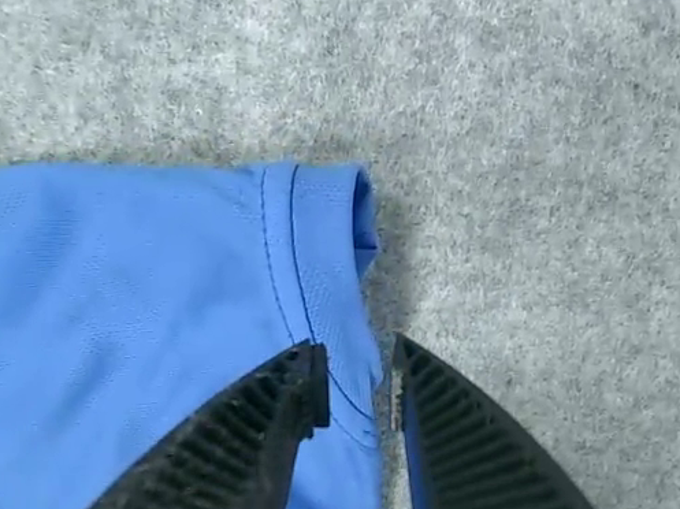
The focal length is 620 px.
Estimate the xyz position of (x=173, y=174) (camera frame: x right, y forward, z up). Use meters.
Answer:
(-0.050, 0.188, 0.024)

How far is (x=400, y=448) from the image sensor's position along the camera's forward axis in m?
0.216

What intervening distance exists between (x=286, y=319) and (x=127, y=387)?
2.42 inches

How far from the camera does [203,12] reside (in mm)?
187

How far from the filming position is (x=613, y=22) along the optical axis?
19.4 cm

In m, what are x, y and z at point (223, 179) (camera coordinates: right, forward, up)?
(-0.034, 0.183, 0.022)

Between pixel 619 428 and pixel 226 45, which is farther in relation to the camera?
pixel 619 428

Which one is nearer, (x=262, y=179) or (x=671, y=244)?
(x=262, y=179)

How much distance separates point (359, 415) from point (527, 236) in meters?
0.080

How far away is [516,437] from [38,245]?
6.13 inches

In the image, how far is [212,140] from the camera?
0.195 m

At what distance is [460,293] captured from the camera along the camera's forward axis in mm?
207

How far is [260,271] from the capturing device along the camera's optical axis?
181mm

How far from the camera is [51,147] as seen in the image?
0.193 metres

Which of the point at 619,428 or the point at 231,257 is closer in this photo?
the point at 231,257

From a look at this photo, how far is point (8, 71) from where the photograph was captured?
189 mm

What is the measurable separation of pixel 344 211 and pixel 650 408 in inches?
5.35

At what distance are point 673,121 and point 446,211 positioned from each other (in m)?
0.079

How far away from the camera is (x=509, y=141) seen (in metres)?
0.199

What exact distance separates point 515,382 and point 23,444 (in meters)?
0.165

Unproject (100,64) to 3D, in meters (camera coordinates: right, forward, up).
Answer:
(-0.071, 0.189, 0.056)
